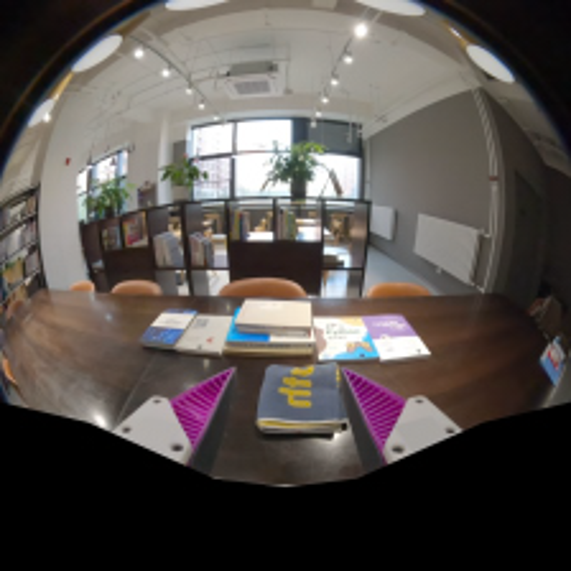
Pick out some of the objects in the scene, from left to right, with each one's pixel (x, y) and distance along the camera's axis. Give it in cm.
orange chair: [128, 286]; 104.9 cm
blue book: [166, 330]; 67.9 cm
green potted plant: [182, 172]; 169.0 cm
light gray book: [207, 335]; 68.5 cm
blue book: [235, 337]; 62.6 cm
orange chair: [248, 286]; 104.7 cm
stack of books: [261, 327]; 63.8 cm
light gray book: [279, 317]; 66.8 cm
dark gray book: [291, 398]; 43.8 cm
green potted plant: [296, 166]; 153.3 cm
dark wooden bookshelf: [304, 261]; 171.7 cm
orange chair: [383, 289]; 104.4 cm
white radiator: [383, 217]; 451.4 cm
white and purple book: [393, 337]; 66.5 cm
white radiator: [452, 248]; 232.7 cm

